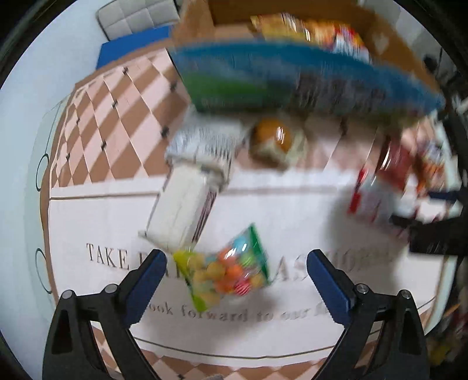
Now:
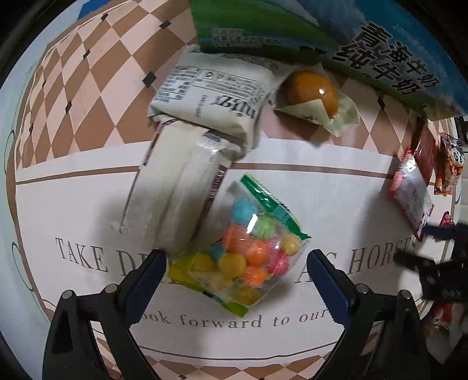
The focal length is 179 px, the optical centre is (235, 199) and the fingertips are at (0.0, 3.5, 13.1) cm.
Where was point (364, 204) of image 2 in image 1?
[327, 216]
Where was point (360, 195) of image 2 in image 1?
[322, 209]
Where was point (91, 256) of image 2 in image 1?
[116, 257]
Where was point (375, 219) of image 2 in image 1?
[340, 228]
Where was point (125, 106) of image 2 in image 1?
[148, 150]
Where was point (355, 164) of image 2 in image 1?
[316, 184]
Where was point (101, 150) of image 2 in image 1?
[131, 180]
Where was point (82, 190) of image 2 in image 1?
[114, 207]
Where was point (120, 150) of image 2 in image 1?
[145, 181]
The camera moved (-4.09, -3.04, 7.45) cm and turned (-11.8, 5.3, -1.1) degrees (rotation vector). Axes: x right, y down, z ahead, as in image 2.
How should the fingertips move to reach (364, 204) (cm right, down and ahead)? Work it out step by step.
In image 1: (327, 216)
Lens distortion: too large to triangulate
Depth by eye ≈ 17.4 cm
Right of the camera ≈ 15.4 cm
Down from the camera ≈ 0.6 cm
Offset = (right, down, depth) - fingertips = (15.4, 0.6, 17.4) - (0.0, 3.5, 13.1) = (15.4, -2.9, 4.3) cm
Between the fingers? no
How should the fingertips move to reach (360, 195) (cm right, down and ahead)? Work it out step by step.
In image 1: (322, 209)
Lens distortion: too large to triangulate
Depth by eye ≈ 17.2 cm
Right of the camera ≈ 14.5 cm
Down from the camera ≈ -0.4 cm
Offset = (right, down, depth) - fingertips = (14.5, -0.4, 17.2) - (0.0, 3.5, 13.1) = (14.5, -3.9, 4.1) cm
Between the fingers? no
